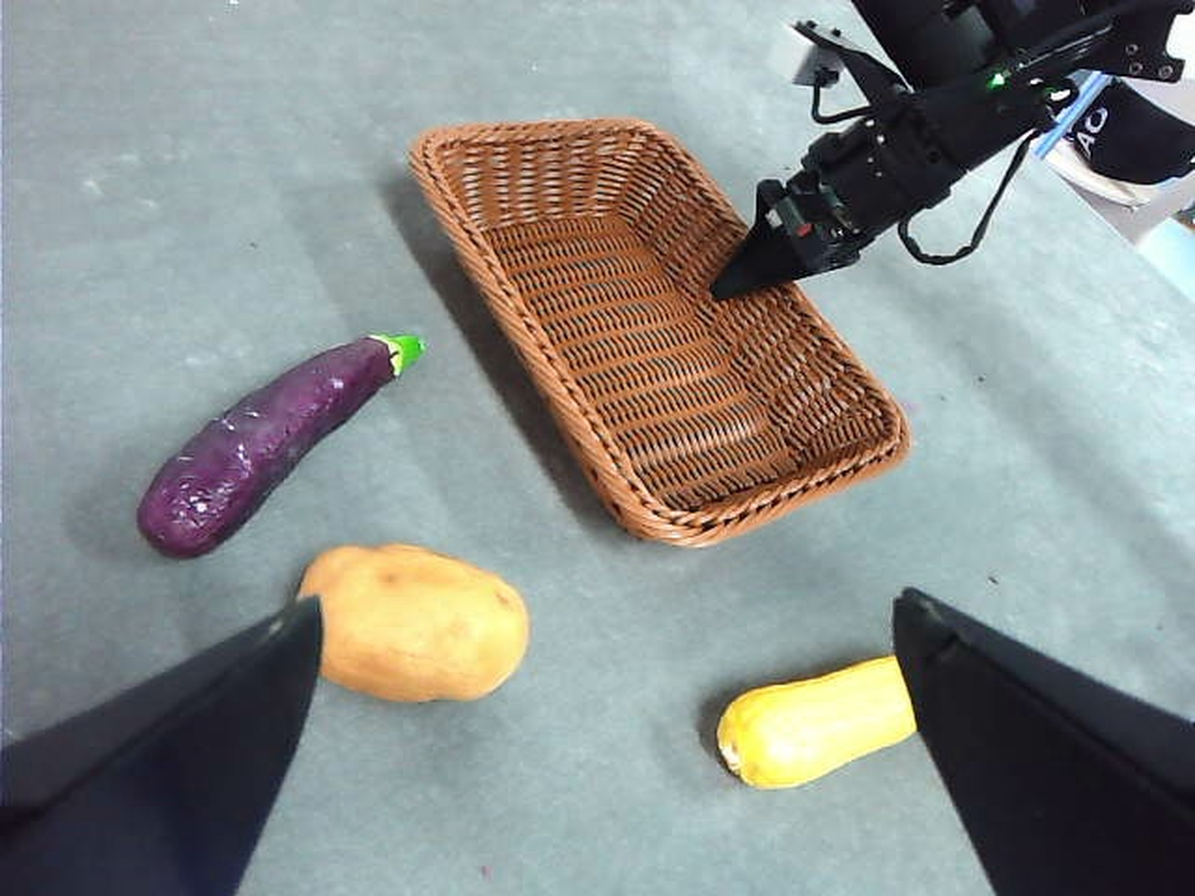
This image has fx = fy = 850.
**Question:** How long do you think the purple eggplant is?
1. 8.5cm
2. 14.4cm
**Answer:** 2. 14.4cm

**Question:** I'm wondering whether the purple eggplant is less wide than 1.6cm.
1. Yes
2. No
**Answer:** 2. No

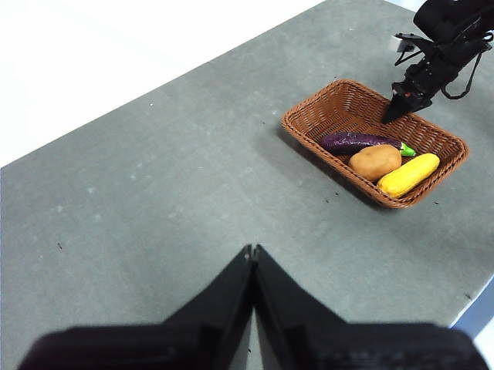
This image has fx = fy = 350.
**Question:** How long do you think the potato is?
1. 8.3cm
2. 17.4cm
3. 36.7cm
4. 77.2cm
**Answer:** 1. 8.3cm

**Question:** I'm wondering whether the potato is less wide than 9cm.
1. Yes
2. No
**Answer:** 1. Yes

